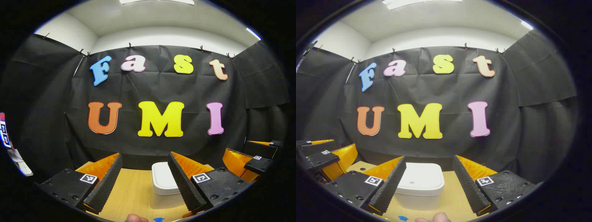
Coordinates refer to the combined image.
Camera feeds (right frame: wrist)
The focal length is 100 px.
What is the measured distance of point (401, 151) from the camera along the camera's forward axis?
665 mm

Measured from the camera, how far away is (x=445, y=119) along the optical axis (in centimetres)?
73.8

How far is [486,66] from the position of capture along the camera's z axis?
2.560 feet

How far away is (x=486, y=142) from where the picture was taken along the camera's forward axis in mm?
708

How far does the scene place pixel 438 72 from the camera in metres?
0.81

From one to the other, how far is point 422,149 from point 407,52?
110.0 centimetres

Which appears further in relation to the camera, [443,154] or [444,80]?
[444,80]

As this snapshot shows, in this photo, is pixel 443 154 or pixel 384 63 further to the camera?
pixel 384 63

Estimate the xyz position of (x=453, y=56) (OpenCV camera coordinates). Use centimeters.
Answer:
(11.1, -61.5, 83.7)

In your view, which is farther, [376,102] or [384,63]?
[384,63]

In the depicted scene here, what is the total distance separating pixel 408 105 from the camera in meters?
0.74

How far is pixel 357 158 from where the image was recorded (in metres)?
0.58

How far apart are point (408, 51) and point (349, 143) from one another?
1.29 metres

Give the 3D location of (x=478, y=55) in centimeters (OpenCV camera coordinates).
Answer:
(38.1, -65.0, 81.3)

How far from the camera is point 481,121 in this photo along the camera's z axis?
0.71 meters

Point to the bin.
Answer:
[420, 181]

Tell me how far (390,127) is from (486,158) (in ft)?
2.85

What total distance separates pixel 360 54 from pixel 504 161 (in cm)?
231.9
